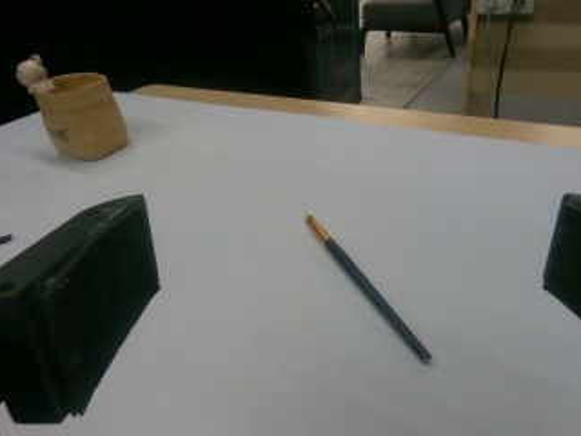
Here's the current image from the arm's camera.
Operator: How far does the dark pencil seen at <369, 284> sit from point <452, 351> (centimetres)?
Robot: They're about 6.1 centimetres apart.
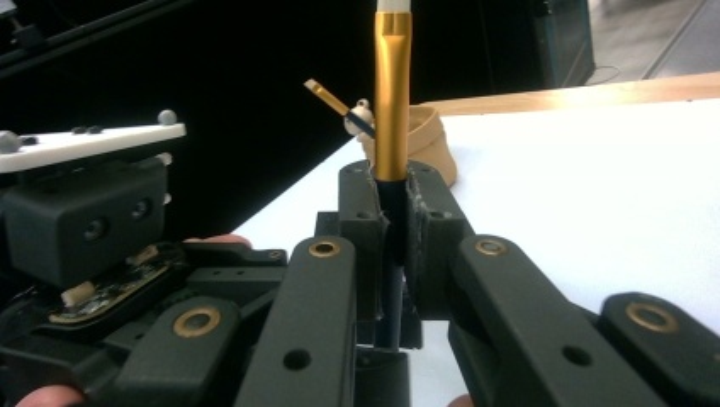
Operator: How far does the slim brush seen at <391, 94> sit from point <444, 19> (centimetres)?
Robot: They're about 132.9 centimetres apart.
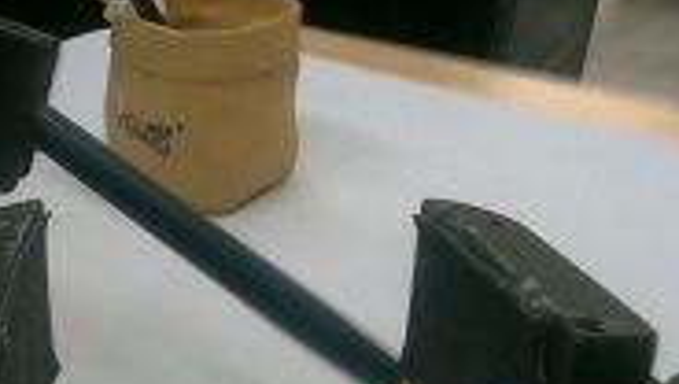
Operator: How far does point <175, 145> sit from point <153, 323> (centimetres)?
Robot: They're about 8.3 centimetres apart.
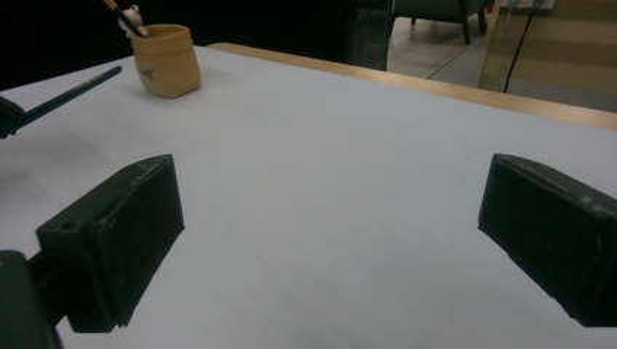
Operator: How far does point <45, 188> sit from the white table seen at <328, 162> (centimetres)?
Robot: They're about 24.6 centimetres apart.
